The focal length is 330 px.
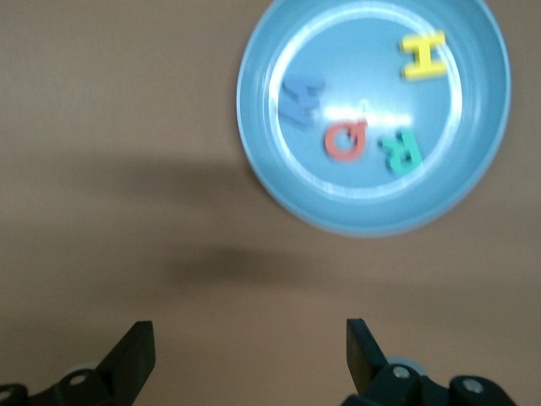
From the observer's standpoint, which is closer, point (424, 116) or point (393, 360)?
point (424, 116)

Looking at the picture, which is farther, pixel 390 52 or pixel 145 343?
pixel 390 52

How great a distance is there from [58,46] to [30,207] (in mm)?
139

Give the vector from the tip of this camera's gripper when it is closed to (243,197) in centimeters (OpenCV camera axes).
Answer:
(-1.3, -6.5, 11.2)

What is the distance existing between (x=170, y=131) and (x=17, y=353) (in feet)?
0.86

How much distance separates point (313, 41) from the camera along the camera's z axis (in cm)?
24.8

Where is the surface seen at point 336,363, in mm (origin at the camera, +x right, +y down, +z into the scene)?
(59, 146, 298)

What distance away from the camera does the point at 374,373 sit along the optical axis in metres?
0.11

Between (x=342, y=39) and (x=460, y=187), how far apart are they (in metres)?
0.14

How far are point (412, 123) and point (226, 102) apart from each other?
14.9 cm

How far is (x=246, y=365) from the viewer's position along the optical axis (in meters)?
0.30

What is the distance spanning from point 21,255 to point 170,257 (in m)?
0.14

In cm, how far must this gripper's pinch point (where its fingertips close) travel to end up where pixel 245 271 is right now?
12.4

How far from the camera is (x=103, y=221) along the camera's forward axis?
285 millimetres

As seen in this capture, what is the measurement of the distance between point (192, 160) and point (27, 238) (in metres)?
0.17

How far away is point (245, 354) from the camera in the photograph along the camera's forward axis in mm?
300

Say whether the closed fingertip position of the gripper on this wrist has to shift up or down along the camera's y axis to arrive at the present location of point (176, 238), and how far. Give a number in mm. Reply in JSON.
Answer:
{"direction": "up", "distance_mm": 29}

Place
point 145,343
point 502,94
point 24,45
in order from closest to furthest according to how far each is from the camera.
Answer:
point 145,343, point 502,94, point 24,45

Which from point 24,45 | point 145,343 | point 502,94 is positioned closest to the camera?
point 145,343

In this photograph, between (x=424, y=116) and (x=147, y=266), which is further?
(x=147, y=266)

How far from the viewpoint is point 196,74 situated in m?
0.26

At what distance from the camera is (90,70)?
26.4 cm

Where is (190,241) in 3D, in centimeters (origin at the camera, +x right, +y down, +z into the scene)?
(-7.1, 3.2, 28.5)

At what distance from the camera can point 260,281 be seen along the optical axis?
0.29 m

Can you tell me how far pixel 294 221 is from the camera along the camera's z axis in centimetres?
27.8

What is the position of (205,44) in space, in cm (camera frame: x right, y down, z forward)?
(-5.3, -12.6, 25.7)

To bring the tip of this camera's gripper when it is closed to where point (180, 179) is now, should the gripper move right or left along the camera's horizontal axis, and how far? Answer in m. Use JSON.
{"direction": "left", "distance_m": 0.067}
